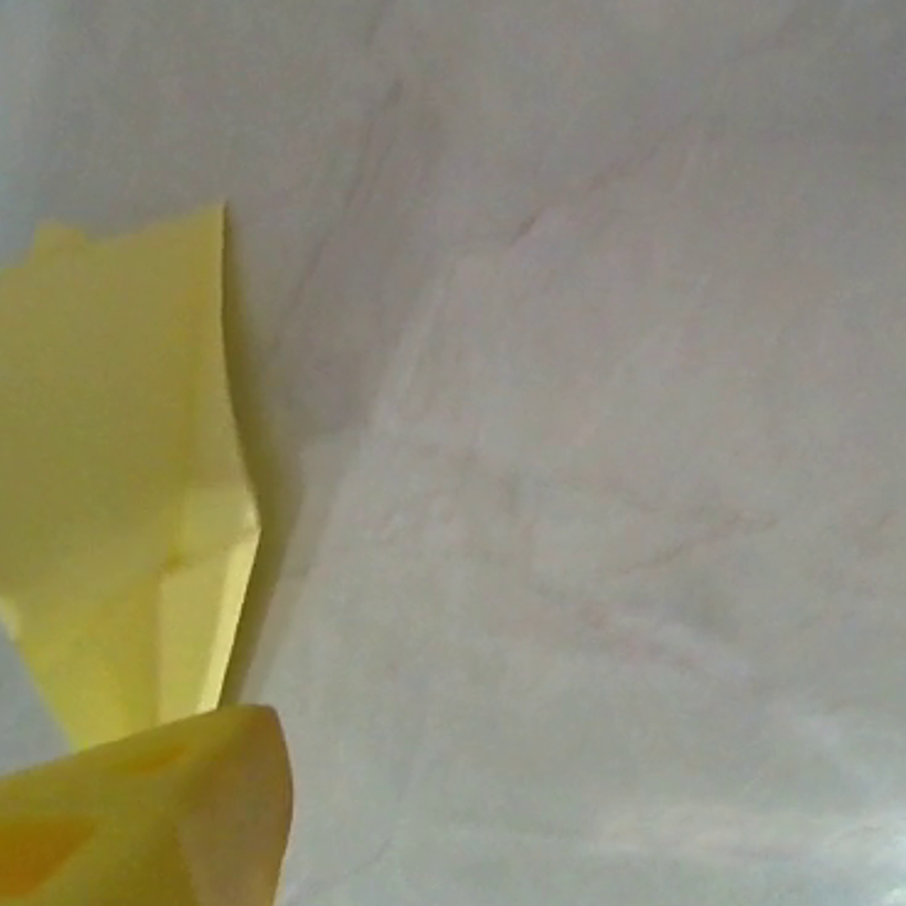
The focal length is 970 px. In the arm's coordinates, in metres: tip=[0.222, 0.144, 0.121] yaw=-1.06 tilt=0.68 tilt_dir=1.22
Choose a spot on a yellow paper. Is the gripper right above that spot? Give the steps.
Yellow paper: at (67, 375)
Spot straight below the gripper: (866, 585)
Offset right in the picture: about -0.221 m
Offset up in the picture: about 0.049 m
Picture right, in the arm's axes = (cos(yaw), sin(yaw)) = (cos(-1.06), sin(-1.06)) = (0.489, -0.872)
Picture up, in the arm's axes = (-sin(yaw), cos(yaw)) = (0.872, 0.489)
Move = offset right * picture right + offset up * picture up = -0.221 * (0.489, -0.872) + 0.049 * (0.872, 0.489) = (-0.065, 0.217) m
New position = tip + move = (0.222, 0.144) + (-0.065, 0.217) = (0.157, 0.361) m
Distance to move = sqrt((-0.065)^2 + 0.217^2) = 0.227 m
Lined up (within 0.02 m)? 0.227 >= 0.02, so no
